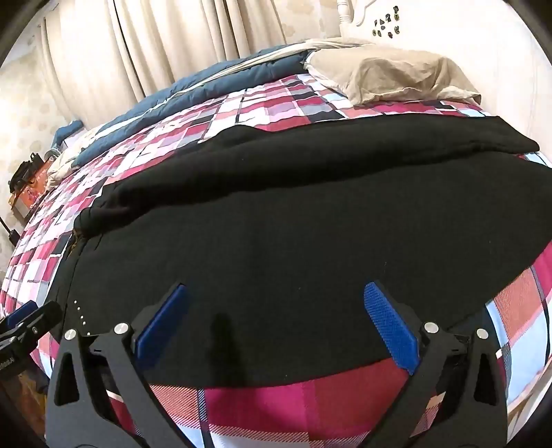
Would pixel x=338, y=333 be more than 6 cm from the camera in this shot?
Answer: yes
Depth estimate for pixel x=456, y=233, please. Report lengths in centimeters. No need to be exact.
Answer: 12 cm
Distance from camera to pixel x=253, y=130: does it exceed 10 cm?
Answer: yes
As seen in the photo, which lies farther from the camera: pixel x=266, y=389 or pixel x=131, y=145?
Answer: pixel x=131, y=145
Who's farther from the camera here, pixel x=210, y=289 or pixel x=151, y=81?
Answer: pixel x=151, y=81
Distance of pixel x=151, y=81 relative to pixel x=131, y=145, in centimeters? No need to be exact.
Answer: 111 cm
